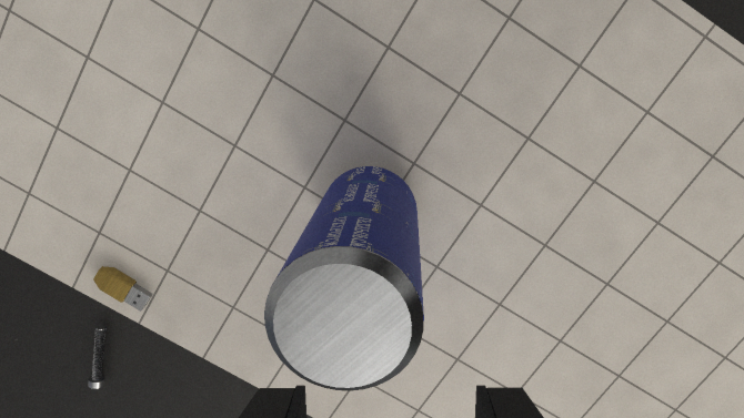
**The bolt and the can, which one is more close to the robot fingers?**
can

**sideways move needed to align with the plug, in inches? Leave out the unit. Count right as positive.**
-6

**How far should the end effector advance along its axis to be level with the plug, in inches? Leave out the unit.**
8

